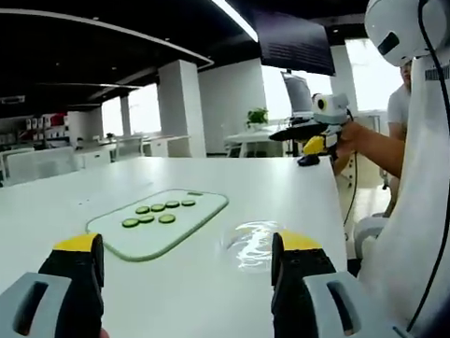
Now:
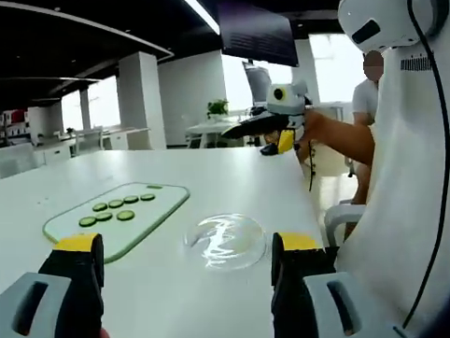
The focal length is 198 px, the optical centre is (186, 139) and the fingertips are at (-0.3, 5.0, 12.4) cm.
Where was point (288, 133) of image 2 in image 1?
[317, 138]
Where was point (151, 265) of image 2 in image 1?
[188, 264]
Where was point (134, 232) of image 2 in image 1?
[174, 235]
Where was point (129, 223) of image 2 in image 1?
[169, 226]
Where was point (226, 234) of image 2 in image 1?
[261, 240]
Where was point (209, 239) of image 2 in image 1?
[245, 243]
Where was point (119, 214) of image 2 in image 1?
[160, 217]
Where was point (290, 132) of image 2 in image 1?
[320, 137]
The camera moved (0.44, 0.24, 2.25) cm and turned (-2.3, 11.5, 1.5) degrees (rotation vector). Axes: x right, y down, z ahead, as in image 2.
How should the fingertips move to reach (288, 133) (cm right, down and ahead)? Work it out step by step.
Match in image 1: (317, 138)
Lens distortion: too large to triangulate
Depth by eye ≈ 29.6 cm
Right of the camera ≈ 16.8 cm
Down from the camera ≈ -1.0 cm
Offset = (right, down, depth) - fingertips = (16.8, -1.0, 29.6) - (-0.3, 5.0, 12.4) = (17.1, -6.0, 17.2) cm
Is that point where the fingertips would close? no
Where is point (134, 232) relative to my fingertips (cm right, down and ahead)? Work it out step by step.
Match in image 1: (174, 235)
Lens distortion: too large to triangulate
Depth by eye ≈ 27.0 cm
Right of the camera ≈ -7.8 cm
Down from the camera ≈ 14.2 cm
Offset = (right, down, depth) - fingertips = (-7.8, 14.2, 27.0) - (-0.3, 5.0, 12.4) = (-7.5, 9.2, 14.6) cm
Is that point where the fingertips would close? no
